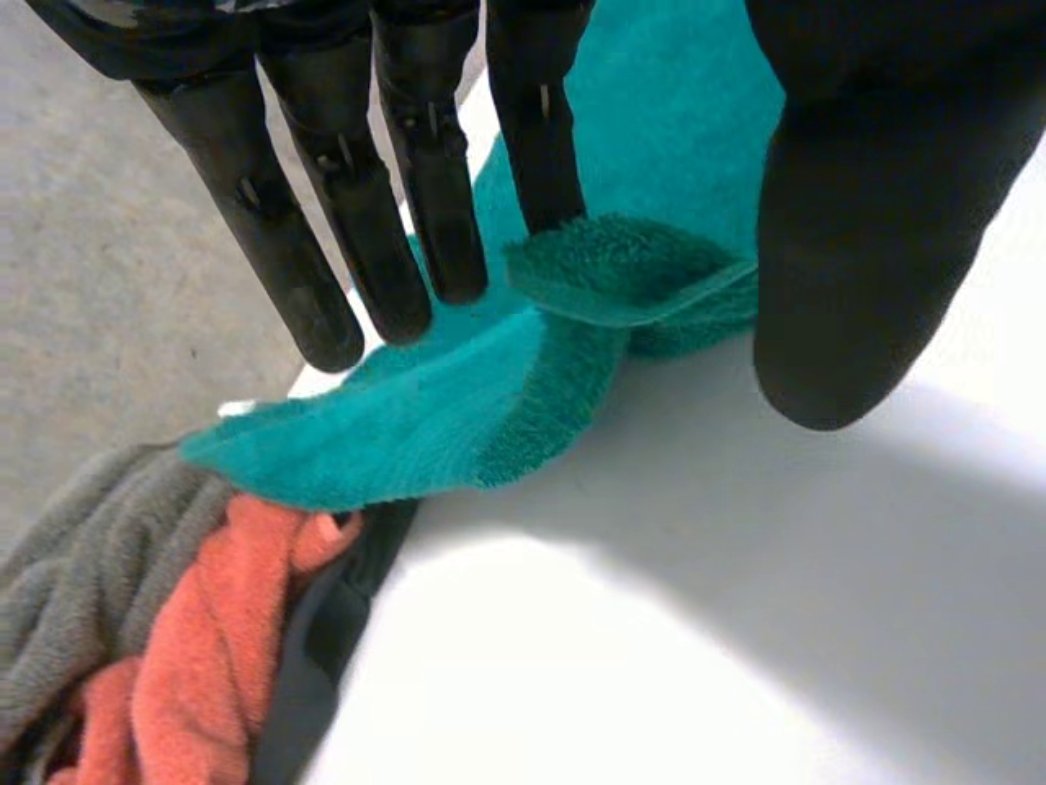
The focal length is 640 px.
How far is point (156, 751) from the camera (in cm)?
26.7
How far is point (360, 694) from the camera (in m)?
0.293
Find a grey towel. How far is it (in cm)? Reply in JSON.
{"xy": [89, 579], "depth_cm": 31.7}
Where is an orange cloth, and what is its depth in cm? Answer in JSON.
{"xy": [175, 715], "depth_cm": 27.6}
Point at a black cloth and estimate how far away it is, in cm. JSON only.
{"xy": [332, 612], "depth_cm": 30.2}
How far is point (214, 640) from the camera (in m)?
0.297
